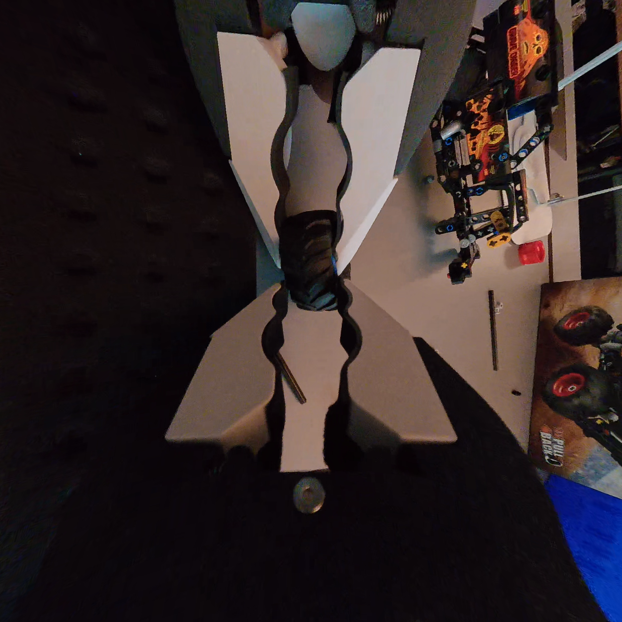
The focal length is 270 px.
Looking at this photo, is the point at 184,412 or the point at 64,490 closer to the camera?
the point at 184,412

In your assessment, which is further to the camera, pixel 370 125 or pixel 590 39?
pixel 590 39

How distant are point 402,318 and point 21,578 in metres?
0.240

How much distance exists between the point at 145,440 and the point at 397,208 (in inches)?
9.30

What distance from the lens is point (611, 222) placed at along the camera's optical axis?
1.083 meters

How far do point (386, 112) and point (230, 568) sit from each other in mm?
133

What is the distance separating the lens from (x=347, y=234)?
13.3 centimetres

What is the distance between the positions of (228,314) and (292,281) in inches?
1.43

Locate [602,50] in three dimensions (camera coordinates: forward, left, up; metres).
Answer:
(1.278, -1.406, 1.257)

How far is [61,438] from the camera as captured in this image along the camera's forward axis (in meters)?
0.097

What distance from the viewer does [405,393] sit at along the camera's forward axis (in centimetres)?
7.4

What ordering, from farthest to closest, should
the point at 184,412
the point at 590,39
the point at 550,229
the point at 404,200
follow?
the point at 590,39 > the point at 550,229 > the point at 404,200 > the point at 184,412

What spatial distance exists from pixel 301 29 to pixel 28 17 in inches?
3.79

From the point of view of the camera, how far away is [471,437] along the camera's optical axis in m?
0.063

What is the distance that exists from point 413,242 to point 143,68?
213 millimetres

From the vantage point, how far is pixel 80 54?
102 millimetres

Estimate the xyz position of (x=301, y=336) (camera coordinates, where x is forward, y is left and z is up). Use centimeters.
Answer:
(17.7, 0.6, -1.6)

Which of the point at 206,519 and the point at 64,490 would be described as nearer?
the point at 206,519

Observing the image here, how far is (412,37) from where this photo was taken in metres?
0.085

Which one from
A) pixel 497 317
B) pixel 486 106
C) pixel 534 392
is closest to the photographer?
pixel 486 106

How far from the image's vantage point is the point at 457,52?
8.6 centimetres

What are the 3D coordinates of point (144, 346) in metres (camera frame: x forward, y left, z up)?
(0.111, 0.069, -0.014)

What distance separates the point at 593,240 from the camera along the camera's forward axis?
1125mm
